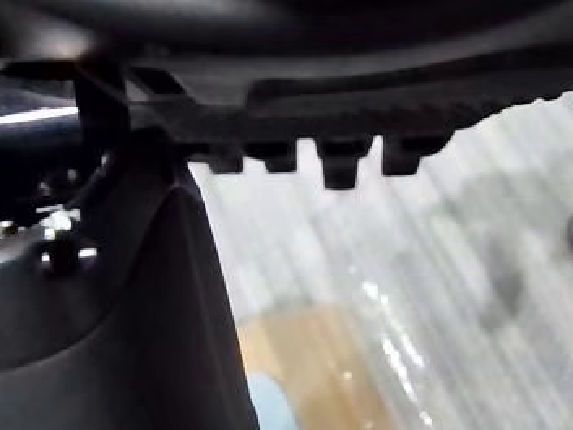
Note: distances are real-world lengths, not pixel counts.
How far from the point at (148, 43) is the point at (510, 396)? -> About 65.0 centimetres
How far from the point at (286, 388) is the point at (466, 361)? -> About 24.2 centimetres
How far from the point at (510, 307) is the point at (190, 202)? -> About 59.4 centimetres
Tell me if the point at (148, 43) is farther away than the point at (510, 396). -> No
What's the z-distance of the point at (86, 279) from the camera? -> About 5.2 centimetres
which of the point at (286, 388) and the point at (510, 307) does the camera see from farther away -> The point at (510, 307)
